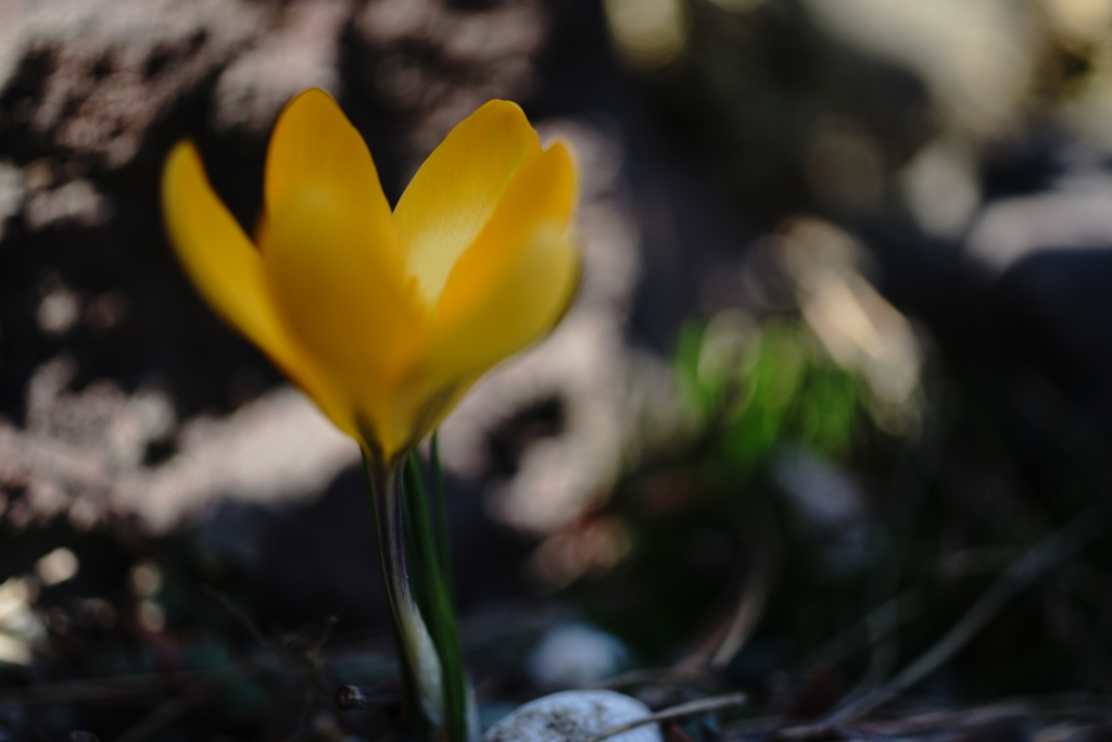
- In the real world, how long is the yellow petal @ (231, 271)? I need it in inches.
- 1.2 inches
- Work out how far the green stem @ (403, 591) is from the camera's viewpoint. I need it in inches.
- 3.7 inches
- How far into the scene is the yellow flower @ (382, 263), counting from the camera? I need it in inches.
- 3.1 inches
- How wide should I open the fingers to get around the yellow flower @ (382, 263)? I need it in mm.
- 38 millimeters
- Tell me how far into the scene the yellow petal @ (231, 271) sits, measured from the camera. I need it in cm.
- 8.0 centimeters
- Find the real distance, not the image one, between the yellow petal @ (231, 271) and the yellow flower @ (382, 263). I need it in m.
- 0.015 meters
